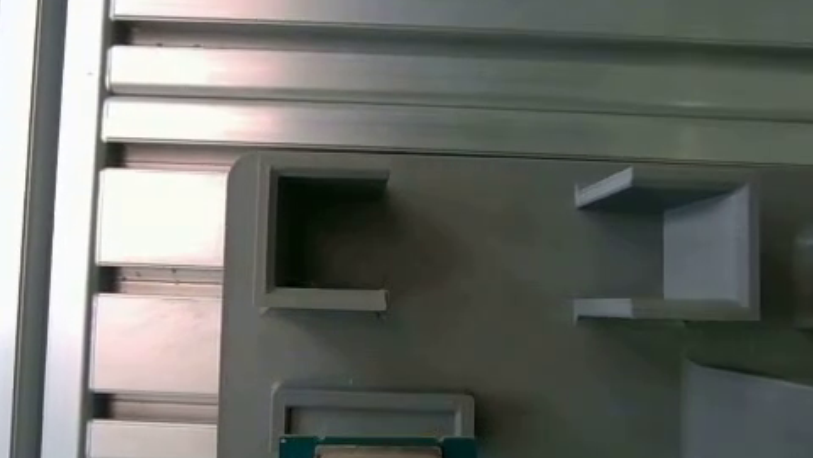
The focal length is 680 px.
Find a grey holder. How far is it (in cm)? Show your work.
Pixel: (708, 217)
Opposite edges: (666, 175), (666, 319)
Apparent size = 319 − 175 = 144 px
True size ≈ 3.7 cm
Depth = focal length × true size ÷ apparent size = 680 × 3.7 ÷ 144 = 17.5 cm
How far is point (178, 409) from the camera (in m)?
0.213
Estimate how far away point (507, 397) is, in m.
0.204
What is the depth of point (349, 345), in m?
0.204
